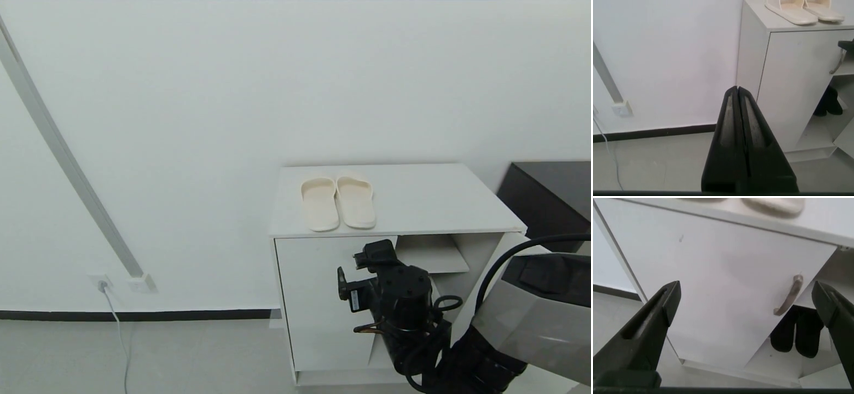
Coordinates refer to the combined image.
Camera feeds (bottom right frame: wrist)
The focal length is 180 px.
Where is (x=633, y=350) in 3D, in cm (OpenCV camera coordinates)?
(-3.5, 2.1, 7.2)

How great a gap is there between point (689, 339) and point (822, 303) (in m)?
0.486

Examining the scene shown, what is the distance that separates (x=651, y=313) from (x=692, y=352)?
23.28 inches

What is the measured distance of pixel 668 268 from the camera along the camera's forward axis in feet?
0.964

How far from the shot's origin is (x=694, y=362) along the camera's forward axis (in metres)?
0.794

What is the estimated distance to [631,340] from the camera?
77 mm

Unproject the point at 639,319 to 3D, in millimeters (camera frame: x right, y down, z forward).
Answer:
(-40, 11, 88)

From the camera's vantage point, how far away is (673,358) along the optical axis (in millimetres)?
810

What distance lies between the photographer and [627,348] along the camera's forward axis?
7.3cm

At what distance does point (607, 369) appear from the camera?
0.213 ft

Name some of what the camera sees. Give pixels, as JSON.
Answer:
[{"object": "black slippers", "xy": [801, 332]}]

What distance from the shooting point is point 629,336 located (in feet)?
0.265

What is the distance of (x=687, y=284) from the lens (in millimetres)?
318
